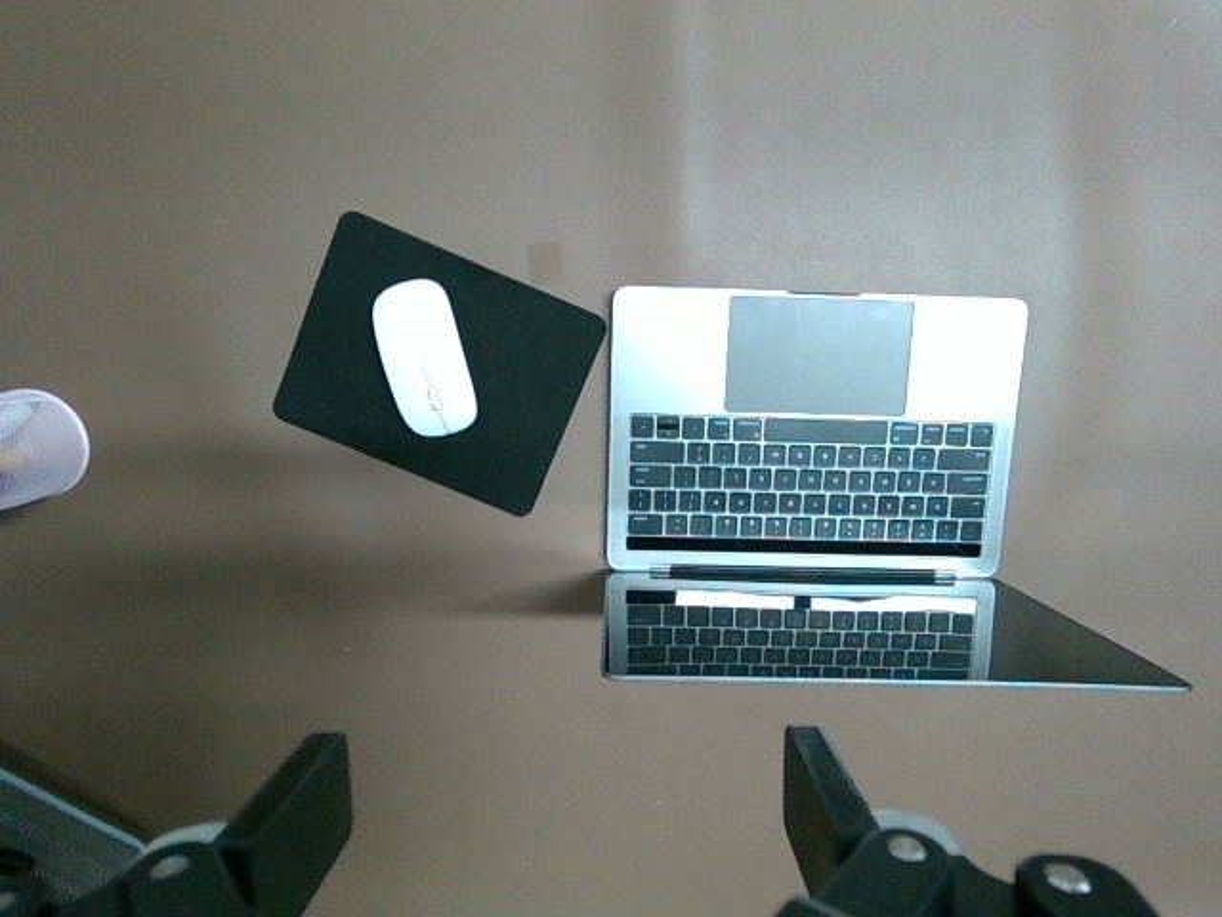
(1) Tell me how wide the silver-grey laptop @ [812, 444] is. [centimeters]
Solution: 30.0 cm
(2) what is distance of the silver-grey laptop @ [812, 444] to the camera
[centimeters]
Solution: 55.0 cm
